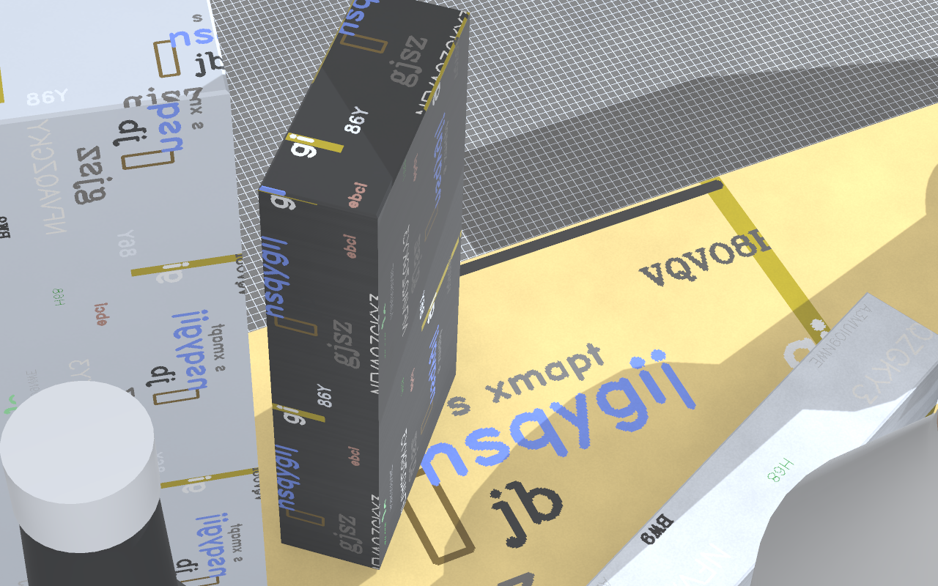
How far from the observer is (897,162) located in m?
0.91

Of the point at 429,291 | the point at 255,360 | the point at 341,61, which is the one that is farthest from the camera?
the point at 255,360

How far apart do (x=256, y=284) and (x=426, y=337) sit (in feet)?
4.12

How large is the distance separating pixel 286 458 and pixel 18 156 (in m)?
0.24

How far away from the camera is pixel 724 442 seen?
756 millimetres

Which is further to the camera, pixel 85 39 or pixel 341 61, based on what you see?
pixel 341 61

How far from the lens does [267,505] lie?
2.580ft

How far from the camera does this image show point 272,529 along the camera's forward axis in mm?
780

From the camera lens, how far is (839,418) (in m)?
0.76

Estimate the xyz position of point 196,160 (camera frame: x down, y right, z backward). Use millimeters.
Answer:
(-32, -65, -525)

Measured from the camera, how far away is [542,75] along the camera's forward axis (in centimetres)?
217.7

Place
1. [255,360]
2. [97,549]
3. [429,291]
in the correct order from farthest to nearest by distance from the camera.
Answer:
[255,360] > [429,291] > [97,549]

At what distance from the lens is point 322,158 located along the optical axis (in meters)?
0.64

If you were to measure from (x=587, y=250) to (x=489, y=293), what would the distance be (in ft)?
0.15

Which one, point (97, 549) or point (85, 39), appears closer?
point (97, 549)

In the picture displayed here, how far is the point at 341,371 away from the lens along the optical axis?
689 mm

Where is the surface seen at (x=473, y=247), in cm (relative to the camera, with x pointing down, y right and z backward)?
(-4.2, 0.4, -202.8)

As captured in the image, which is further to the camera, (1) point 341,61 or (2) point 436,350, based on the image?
(2) point 436,350

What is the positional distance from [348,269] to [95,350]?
0.10 m

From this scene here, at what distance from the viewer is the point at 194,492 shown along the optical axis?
0.63 m

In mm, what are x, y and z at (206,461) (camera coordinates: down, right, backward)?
(47, -74, -617)

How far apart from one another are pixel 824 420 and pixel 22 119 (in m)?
0.35

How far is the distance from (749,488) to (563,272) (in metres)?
0.15
